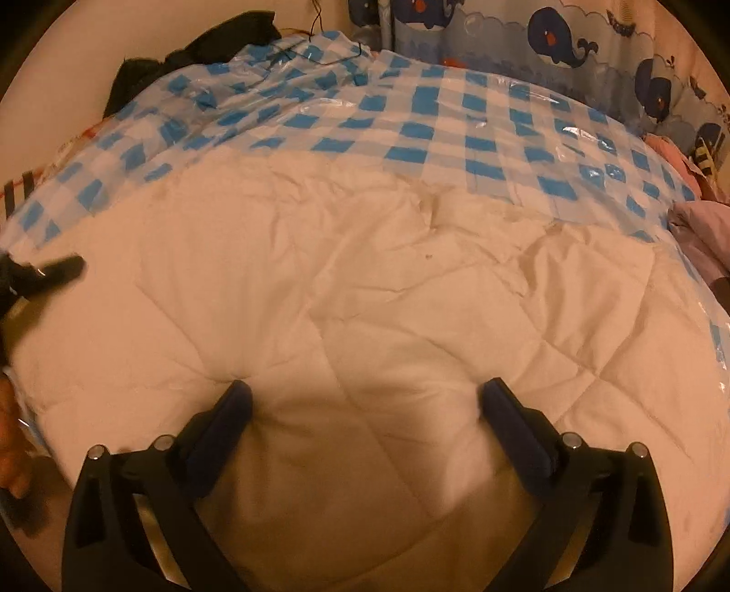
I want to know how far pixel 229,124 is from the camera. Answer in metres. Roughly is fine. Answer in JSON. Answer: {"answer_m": 0.45}
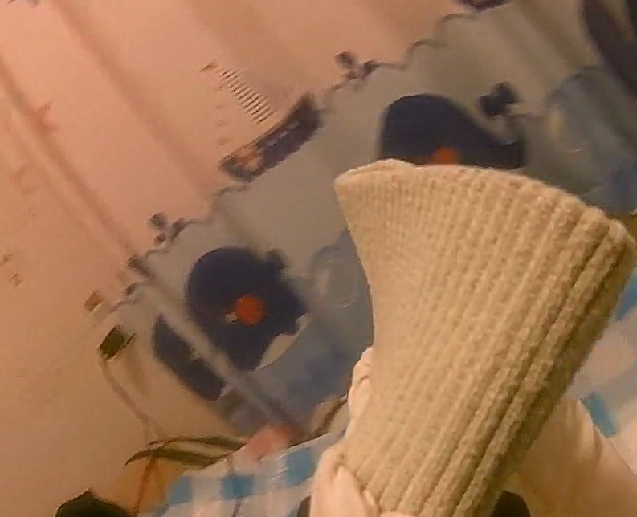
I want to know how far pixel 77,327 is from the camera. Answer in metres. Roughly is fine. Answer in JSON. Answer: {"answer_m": 1.19}
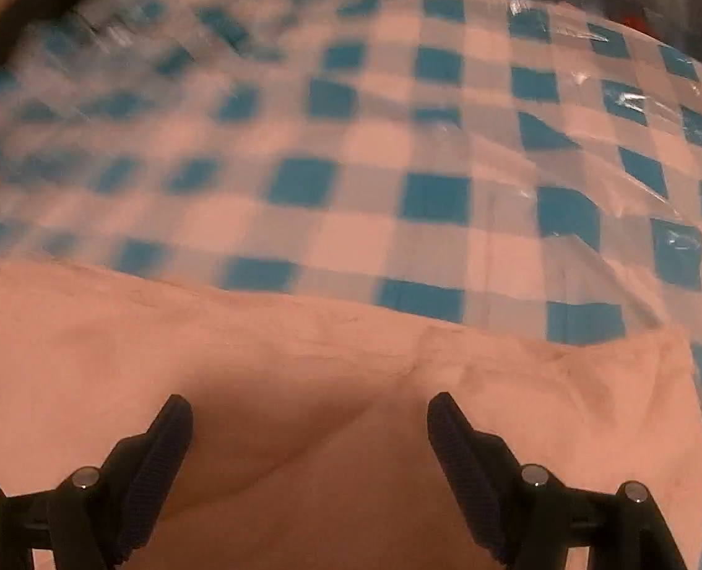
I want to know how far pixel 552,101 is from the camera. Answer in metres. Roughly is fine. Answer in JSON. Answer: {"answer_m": 0.31}
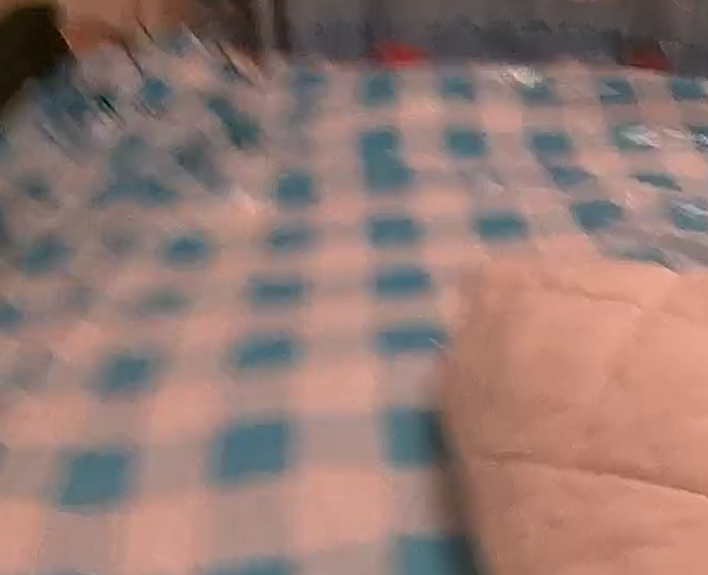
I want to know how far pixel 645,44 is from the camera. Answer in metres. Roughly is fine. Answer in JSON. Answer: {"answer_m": 1.14}
